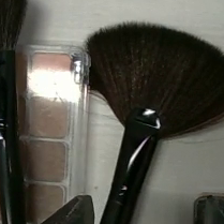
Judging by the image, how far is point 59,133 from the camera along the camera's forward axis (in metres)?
0.200

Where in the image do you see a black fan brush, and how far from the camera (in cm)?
(162,74), 18.9 cm

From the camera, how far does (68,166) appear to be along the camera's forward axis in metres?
0.201

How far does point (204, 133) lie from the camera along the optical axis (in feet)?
0.625

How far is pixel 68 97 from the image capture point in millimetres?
202

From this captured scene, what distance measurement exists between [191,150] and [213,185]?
19mm

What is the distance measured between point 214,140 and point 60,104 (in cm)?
7.3

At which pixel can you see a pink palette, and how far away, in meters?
(49, 138), 0.201 meters

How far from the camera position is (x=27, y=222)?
20.0cm

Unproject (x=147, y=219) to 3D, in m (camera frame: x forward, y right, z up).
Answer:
(0.194, 0.017, -0.050)

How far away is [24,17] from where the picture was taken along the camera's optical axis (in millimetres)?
209

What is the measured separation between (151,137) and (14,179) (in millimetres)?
66

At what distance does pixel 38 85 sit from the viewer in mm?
203

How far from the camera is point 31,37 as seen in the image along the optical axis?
20.8 cm

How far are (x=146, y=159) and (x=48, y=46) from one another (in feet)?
0.232

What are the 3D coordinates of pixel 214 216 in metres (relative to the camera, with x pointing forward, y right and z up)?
(0.123, 0.031, -0.031)
